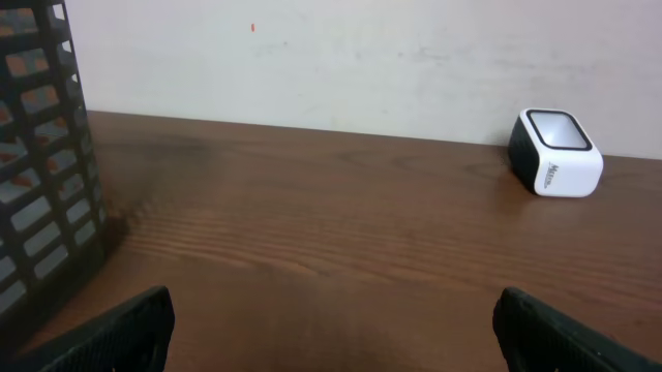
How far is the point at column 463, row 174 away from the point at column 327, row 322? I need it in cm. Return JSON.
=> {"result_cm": 32.6}
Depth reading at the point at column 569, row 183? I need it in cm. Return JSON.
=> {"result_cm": 44.6}
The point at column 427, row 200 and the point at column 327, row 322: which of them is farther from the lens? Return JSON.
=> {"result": "point at column 427, row 200"}
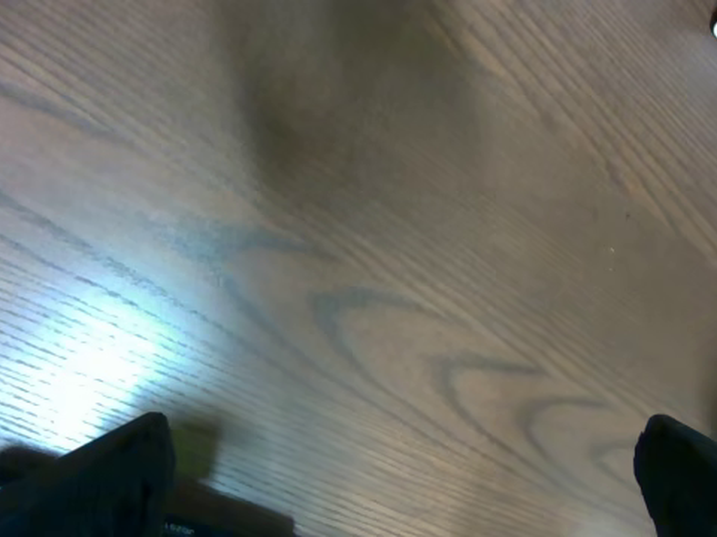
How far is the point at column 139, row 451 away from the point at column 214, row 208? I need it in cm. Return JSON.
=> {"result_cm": 25.7}
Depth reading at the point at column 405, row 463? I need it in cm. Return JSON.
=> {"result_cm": 39.1}
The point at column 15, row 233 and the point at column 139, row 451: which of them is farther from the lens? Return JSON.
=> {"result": "point at column 15, row 233"}
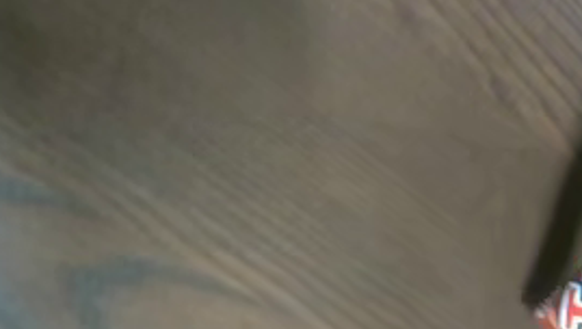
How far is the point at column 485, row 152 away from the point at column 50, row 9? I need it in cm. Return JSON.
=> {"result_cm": 27.6}
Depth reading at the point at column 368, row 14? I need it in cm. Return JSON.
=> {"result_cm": 41.5}
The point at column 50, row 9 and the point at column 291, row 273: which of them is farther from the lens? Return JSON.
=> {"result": "point at column 291, row 273"}
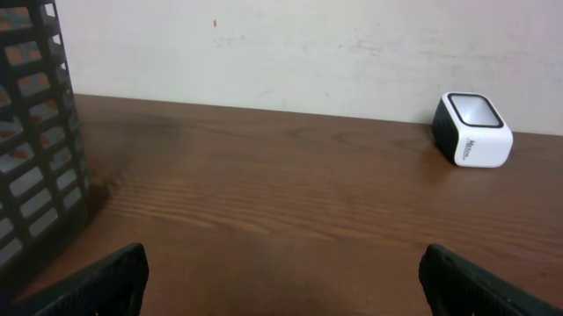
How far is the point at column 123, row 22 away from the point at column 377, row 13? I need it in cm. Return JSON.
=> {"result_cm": 45.3}
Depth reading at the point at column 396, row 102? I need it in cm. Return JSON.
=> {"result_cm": 56.5}
